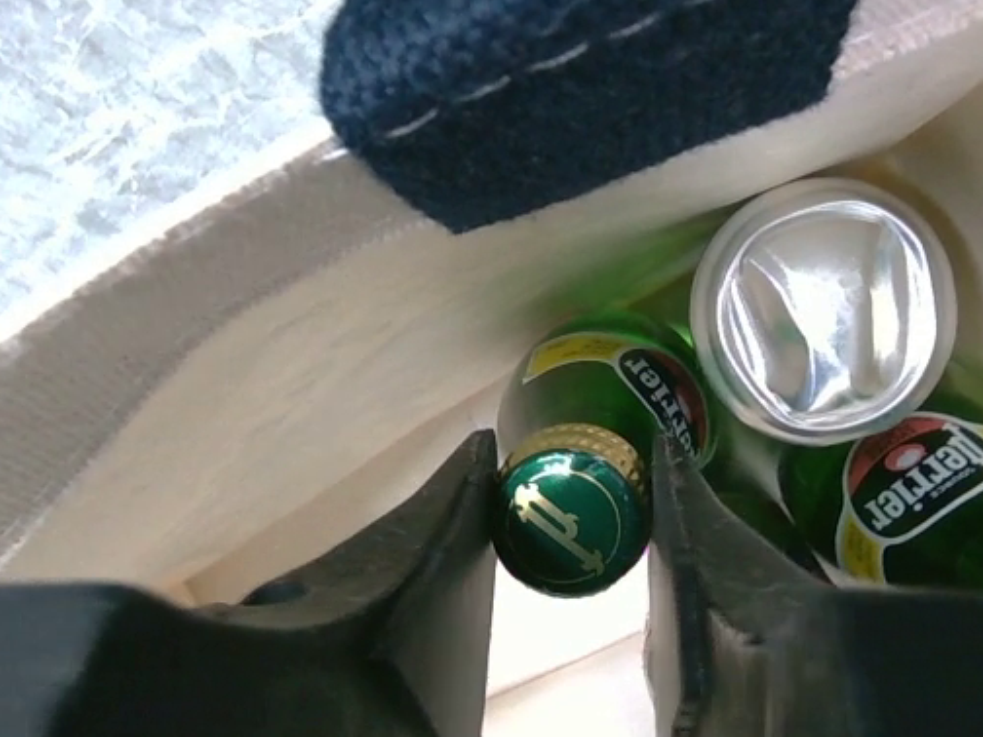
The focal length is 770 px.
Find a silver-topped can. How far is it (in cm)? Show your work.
Position in the image: (824, 291)
Edges: (691, 311), (956, 311)
Size in pixels = 956 - 691 = 265 px
Physical size: about 5.3 cm
Distance = focal length * physical size / size in pixels = 770 * 5.3 / 265 = 15.4 cm
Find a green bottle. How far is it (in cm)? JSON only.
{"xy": [611, 379], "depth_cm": 17.0}
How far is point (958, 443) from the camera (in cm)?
18.4
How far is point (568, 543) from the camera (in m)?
0.122
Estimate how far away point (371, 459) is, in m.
0.314
